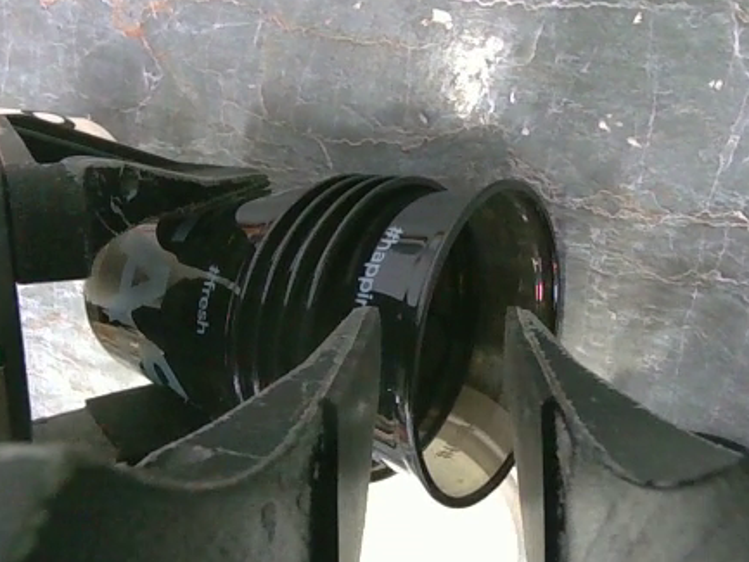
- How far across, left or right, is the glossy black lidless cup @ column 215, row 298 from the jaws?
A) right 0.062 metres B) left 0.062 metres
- B)
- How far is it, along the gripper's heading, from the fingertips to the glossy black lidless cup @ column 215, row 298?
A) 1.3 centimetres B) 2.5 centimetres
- B)
